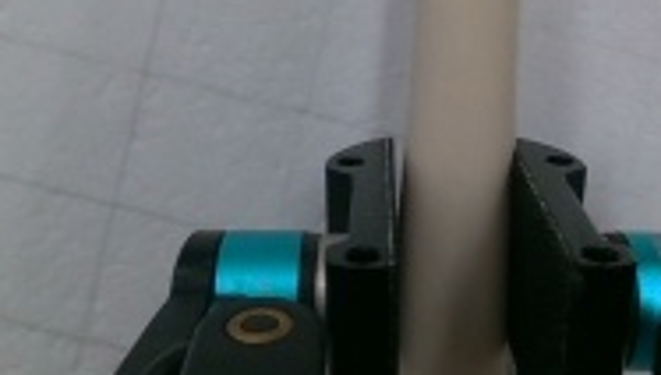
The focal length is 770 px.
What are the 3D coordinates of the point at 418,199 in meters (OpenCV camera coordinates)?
(0.011, 0.001, 0.091)

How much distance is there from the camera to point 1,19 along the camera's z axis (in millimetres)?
115

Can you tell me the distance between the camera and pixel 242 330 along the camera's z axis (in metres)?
0.068

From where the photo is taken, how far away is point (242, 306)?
0.234 ft

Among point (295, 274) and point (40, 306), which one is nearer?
point (295, 274)

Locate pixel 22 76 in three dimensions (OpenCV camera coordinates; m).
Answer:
(-0.045, -0.016, 0.115)

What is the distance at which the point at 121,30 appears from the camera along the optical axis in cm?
11.4

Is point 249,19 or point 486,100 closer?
point 486,100

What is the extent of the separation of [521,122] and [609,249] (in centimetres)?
4.2

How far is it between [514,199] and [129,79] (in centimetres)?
6.0

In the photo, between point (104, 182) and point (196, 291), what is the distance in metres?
0.045

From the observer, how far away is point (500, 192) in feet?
0.297

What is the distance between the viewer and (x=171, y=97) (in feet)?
0.375

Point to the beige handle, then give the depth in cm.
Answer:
(457, 97), 9.1 cm

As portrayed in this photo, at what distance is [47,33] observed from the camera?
115mm

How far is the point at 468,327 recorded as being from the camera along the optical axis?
0.290 feet

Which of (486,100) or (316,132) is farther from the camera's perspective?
(316,132)

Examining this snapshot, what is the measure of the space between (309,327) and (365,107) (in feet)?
0.169
